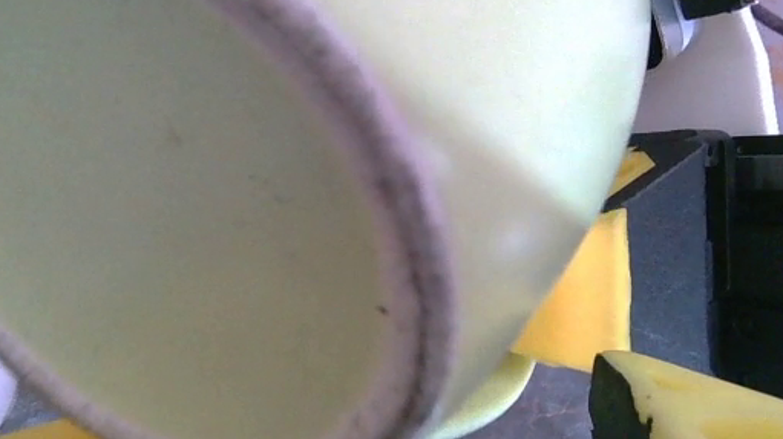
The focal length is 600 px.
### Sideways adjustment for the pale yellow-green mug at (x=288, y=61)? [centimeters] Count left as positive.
0.9

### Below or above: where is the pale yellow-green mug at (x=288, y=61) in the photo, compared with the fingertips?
above

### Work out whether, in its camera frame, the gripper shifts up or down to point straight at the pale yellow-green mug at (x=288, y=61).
up

